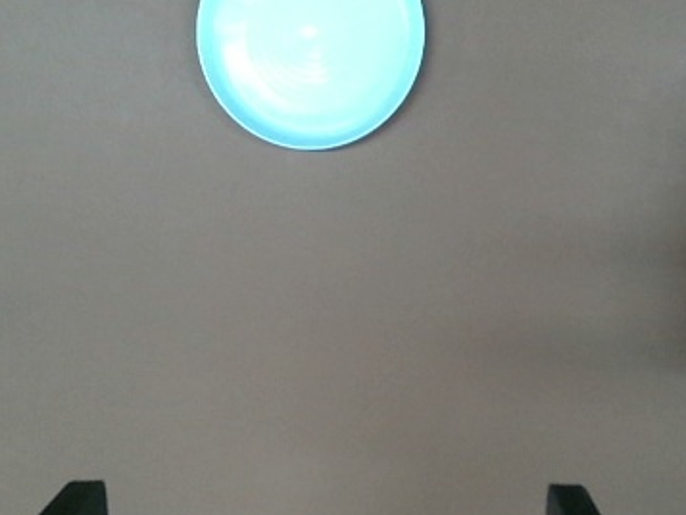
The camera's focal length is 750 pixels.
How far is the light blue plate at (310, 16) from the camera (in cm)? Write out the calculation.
Real size ≈ 18.5 cm
Edges: (196, 31), (423, 31)
Size in the image = 423 - 196 = 227 px
Distance = focal length * real size / size in the image = 750 * 18.5 / 227 = 61.1 cm
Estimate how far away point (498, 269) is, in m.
0.639
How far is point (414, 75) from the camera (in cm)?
60.5
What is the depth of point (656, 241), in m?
0.628
